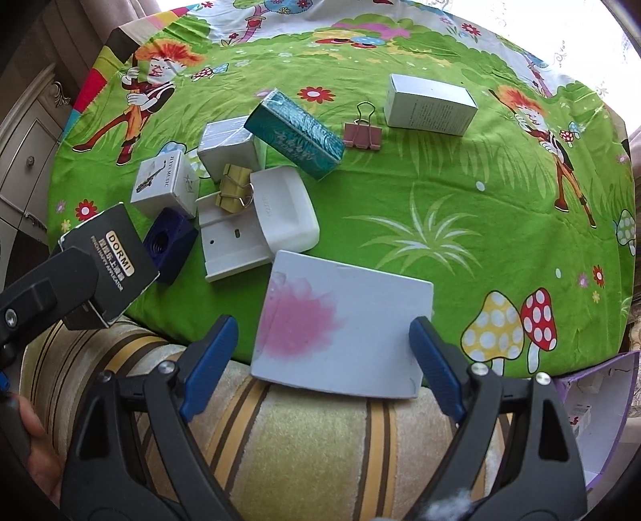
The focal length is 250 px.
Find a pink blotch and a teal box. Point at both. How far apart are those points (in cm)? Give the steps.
Pink blotch: at (298, 320), depth ≈ 11.9 cm
Teal box: at (296, 132), depth ≈ 14.6 cm
Difference across the image ≈ 11.1 cm
Depth difference = 14.6 − 11.9 = 2.7 cm
Straight-line distance = √(difference across the image² + depth difference²) = √(11.1² + 2.7²) = 11.4 cm
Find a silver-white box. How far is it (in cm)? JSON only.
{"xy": [226, 146], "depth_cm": 15.1}
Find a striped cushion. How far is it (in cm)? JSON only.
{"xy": [300, 441], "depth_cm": 8.4}
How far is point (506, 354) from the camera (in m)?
0.136
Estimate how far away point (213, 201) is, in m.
0.170
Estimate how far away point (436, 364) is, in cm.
8.1
